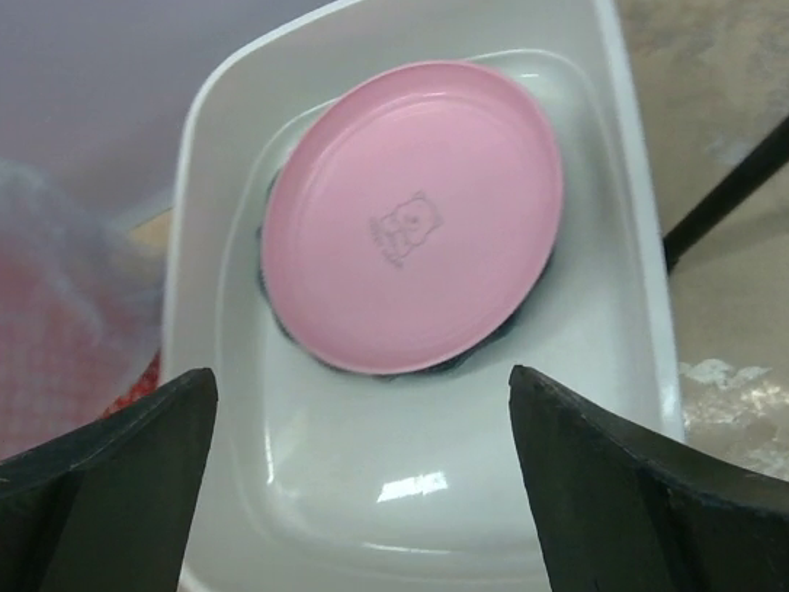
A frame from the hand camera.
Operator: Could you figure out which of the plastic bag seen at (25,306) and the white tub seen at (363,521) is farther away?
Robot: The white tub.
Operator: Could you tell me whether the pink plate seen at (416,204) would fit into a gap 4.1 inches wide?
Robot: No.
